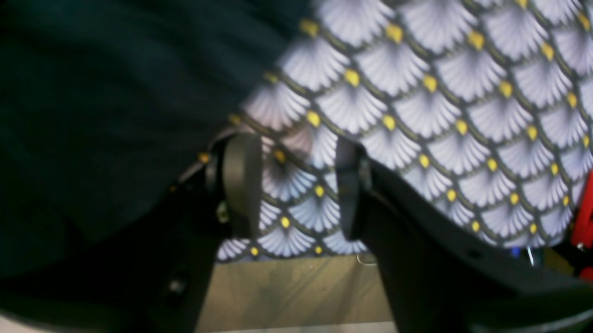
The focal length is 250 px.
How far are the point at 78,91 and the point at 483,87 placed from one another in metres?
0.19

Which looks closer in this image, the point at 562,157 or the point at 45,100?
the point at 45,100

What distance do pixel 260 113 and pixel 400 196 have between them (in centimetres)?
7.8

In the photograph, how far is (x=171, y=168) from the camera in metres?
0.13

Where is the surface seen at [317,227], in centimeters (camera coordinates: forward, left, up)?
(15.0, -1.2, -3.6)

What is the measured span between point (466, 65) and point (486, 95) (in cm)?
2.0

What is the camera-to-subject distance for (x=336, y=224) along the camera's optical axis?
15.0cm

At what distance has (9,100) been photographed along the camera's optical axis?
0.11m

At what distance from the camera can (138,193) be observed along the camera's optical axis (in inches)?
5.18

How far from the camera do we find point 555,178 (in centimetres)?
14.8

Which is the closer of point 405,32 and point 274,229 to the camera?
point 405,32

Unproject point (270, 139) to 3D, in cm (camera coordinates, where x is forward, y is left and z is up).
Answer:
(12.9, 1.4, 1.4)

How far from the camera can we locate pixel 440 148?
0.14 metres

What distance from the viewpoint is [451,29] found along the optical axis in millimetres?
114

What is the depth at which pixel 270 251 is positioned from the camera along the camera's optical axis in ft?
0.51

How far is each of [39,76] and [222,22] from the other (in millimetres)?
83

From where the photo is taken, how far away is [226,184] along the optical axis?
0.264 feet

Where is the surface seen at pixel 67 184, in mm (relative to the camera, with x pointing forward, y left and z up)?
(126, 115, -9)

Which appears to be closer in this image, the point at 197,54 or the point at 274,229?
the point at 197,54

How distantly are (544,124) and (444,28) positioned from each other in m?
0.08

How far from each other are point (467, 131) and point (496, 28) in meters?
0.05
